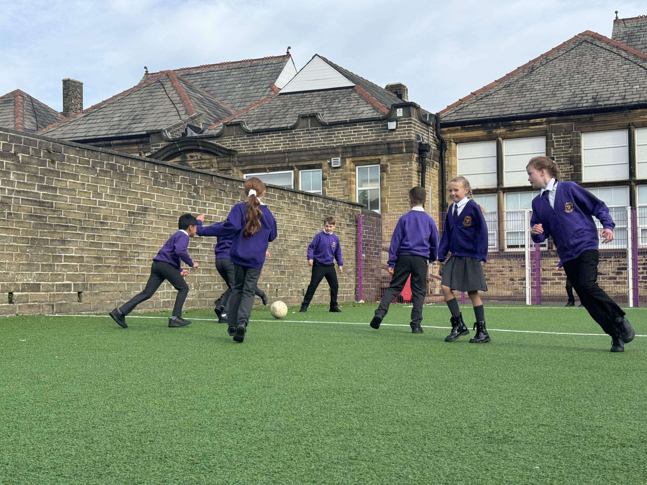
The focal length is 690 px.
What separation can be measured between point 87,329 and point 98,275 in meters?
3.09

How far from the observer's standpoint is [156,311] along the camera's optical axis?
12234 millimetres

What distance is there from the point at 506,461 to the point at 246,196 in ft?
35.9

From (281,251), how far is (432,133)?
407 inches

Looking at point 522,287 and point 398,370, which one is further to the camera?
point 522,287

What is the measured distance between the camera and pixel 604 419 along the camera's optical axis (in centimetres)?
363

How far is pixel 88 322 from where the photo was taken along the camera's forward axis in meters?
9.27

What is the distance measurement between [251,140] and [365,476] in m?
22.5

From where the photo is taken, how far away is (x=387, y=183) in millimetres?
22969

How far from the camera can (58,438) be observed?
10.7ft

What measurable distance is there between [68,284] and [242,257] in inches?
185

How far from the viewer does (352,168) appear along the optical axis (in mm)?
23531

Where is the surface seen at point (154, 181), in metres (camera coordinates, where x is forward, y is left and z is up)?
(12.64, 3.09, 1.11)

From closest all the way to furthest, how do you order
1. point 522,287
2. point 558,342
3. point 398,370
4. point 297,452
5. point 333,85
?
point 297,452, point 398,370, point 558,342, point 522,287, point 333,85

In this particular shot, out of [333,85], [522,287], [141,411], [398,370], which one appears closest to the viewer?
[141,411]

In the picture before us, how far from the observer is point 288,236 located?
1627cm

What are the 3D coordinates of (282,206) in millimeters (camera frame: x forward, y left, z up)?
(16094, 943, 849)

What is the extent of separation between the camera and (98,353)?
6145 mm

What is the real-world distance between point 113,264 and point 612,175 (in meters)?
17.4

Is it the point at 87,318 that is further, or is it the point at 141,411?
the point at 87,318

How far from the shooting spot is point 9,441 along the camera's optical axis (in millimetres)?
3172

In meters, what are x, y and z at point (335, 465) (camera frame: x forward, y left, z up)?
(2.85, -0.05, -0.92)

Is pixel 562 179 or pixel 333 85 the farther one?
pixel 333 85
